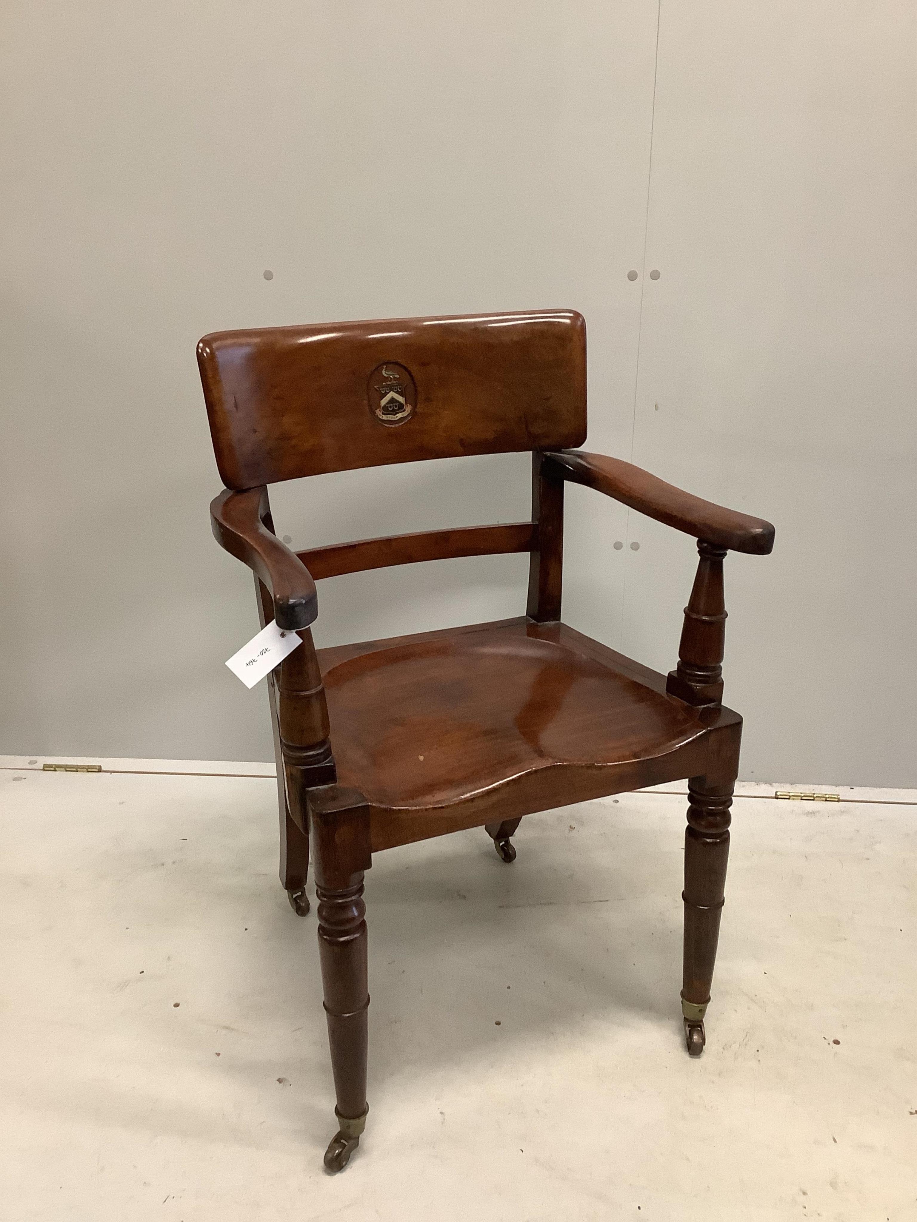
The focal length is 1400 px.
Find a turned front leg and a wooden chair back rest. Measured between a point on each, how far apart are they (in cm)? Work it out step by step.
Turned front leg: pixel (341, 955), depth ≈ 161.2 cm
Wooden chair back rest: pixel (395, 410), depth ≈ 189.6 cm
Offset across the image ≈ 67.1 cm
Depth offset = 189.6 - 161.2 = 28.4 cm
Distance = √(offset across the image² + depth offset²) = √(67.1² + 28.4²) = 72.9 cm
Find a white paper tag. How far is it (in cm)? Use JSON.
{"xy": [263, 654], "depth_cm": 152.1}
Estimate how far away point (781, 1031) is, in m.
1.899
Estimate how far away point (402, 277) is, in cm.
219.2
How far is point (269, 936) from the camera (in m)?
2.088
